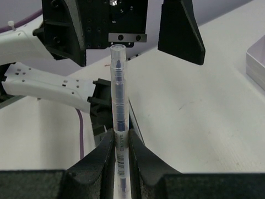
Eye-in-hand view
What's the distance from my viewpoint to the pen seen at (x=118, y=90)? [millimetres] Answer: 123 mm.
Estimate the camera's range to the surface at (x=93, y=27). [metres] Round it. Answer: 0.20 m.
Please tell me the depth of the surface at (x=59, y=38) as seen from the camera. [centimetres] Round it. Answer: 18 cm.
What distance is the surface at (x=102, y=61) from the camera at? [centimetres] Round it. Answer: 76 cm.
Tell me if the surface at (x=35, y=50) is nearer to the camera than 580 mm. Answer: Yes.
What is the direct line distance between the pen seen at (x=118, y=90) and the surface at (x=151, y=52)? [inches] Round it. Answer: 24 in.
